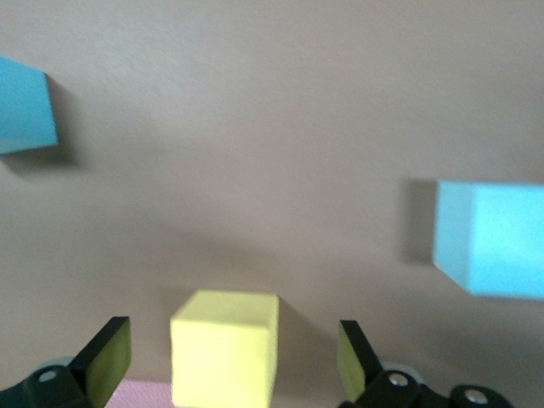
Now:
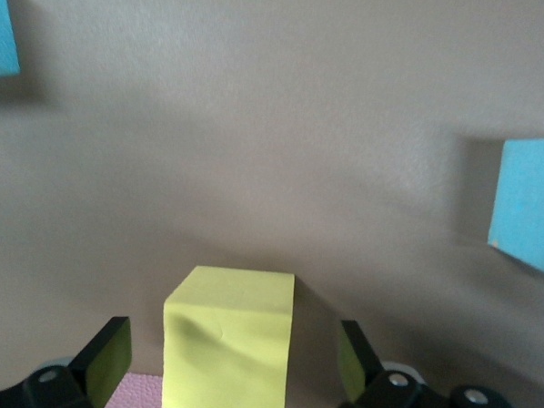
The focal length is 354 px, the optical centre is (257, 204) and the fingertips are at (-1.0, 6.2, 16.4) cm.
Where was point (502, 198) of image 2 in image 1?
[439, 228]
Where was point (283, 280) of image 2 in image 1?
[268, 299]
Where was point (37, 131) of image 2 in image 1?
[71, 187]
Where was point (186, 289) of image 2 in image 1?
[189, 308]
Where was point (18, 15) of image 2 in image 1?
[57, 101]
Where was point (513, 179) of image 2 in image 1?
[444, 213]
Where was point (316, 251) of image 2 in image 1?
[294, 275]
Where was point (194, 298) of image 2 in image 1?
[195, 317]
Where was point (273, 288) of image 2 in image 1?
[259, 306]
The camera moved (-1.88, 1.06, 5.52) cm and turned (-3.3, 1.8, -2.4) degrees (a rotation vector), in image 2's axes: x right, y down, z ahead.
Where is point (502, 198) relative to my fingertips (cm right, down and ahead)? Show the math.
Match in image 1: (439, 228)
Lens distortion: small
With the camera's turn undone = (439, 228) rotated by (3.3, -1.8, 2.4) degrees = (424, 215)
Shift in x = 424 - 502 = -78 px
Pixels from centre = 424 - 257 = 167 px
Depth = (focal length * move right - pixels from centre * move ahead) / shift = (354 * (-1.88) - 167 * 5.52) / (-78) = (-665.52 - 921.84) / (-78) = -1587.36 / (-78) = 20.4 cm
Right of the camera ~ 14.3 cm
Down from the camera ~ -0.3 cm
From the fingertips = (right, down, depth) - fingertips = (14.3, -0.3, 20.4) - (-1.0, 6.2, 16.4) = (15.3, -6.5, 4.0) cm
Is that point where the fingertips would close? no
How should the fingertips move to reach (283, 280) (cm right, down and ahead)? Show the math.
Match in image 1: (268, 299)
Lens distortion: small
With the camera's turn undone = (268, 299) rotated by (3.3, -1.8, 2.4) degrees = (253, 278)
Shift in x = 253 - 283 = -30 px
Pixels from centre = 253 - 257 = -4 px
Depth = (focal length * move right - pixels from centre * move ahead) / shift = (354 * (-1.88) - (-4) * 5.52) / (-30) = (-665.52 - (-22.08)) / (-30) = -643.44 / (-30) = 21.4 cm
Right of the camera = (x - centre x) * depth / focal length = (283 - 257) * 21.4 / 354 = 1.6 cm
Down from the camera = (y - centre y) * depth / focal length = (280 - 204) * 21.4 / 354 = 4.6 cm
From the fingertips = (right, down, depth) - fingertips = (1.6, 4.6, 21.4) - (-1.0, 6.2, 16.4) = (2.6, -1.6, 5.0) cm
Is that point where the fingertips would close? no
